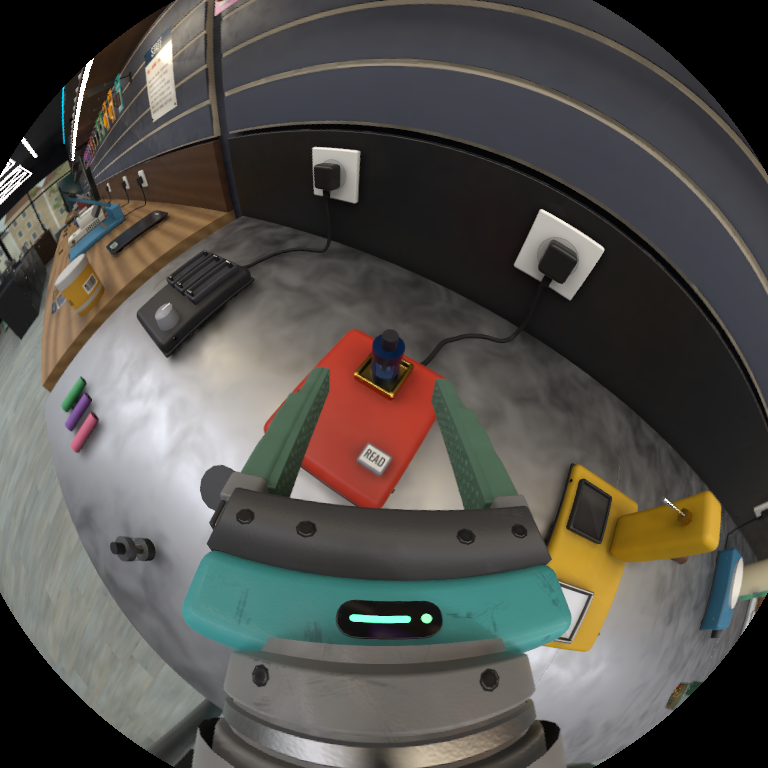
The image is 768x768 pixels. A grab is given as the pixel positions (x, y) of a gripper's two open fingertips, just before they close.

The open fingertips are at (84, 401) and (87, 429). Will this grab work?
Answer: No

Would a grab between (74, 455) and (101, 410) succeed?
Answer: Yes

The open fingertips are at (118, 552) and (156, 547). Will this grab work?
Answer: Yes

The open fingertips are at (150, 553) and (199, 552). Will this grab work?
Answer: No

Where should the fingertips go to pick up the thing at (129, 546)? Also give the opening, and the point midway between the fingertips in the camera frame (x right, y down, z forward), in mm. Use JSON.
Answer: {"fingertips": [[132, 526], [140, 571]], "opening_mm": 46, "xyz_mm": [-240, 160, 135]}

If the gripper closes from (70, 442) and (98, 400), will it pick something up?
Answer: No

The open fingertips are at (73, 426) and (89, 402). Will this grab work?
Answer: No

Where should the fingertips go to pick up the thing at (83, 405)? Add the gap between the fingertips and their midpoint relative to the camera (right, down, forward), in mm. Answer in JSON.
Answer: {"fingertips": [[68, 435], [95, 393]], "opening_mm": 88, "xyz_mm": [-450, 45, 199]}

